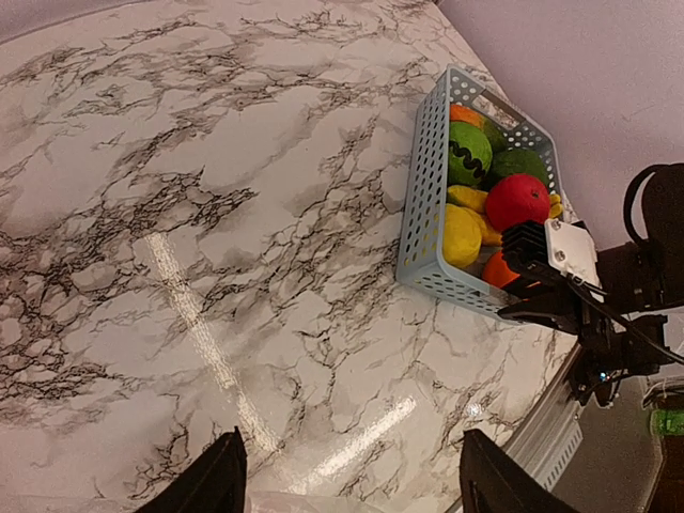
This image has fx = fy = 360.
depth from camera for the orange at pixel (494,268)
38 cm
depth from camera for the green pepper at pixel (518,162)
42 cm
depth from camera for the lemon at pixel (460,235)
34 cm
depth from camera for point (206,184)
31 cm
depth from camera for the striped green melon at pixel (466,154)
38 cm
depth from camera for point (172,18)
34 cm
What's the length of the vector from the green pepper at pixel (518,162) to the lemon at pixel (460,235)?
17 cm
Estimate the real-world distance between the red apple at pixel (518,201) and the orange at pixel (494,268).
8 cm
